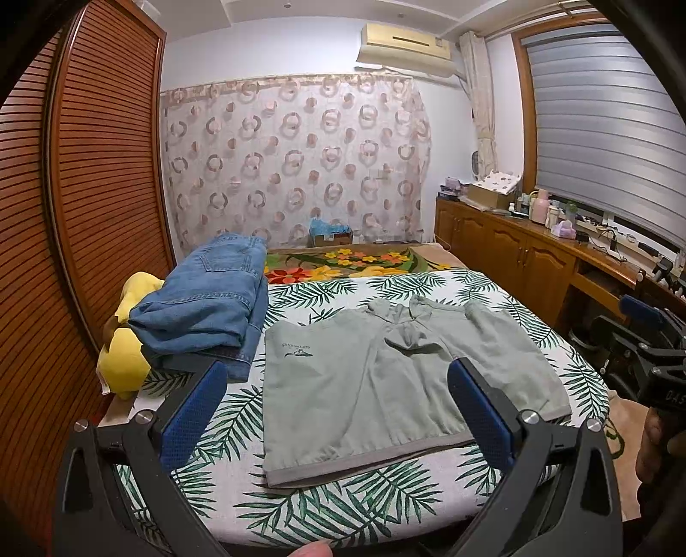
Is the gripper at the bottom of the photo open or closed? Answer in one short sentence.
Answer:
The gripper is open.
Need depth of the spot at column 478, row 353 from the camera. [meters] A rough figure will do. Tell me briefly.
Answer:
0.33 m, roughly.
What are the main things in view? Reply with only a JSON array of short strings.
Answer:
["gripper", "grey garment", "folded blue jeans", "leaf-patterned sheet", "yellow item", "slatted wooden wardrobe", "patterned curtain", "air conditioner", "wooden cabinets", "window blind"]
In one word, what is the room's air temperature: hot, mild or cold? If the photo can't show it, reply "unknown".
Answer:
unknown
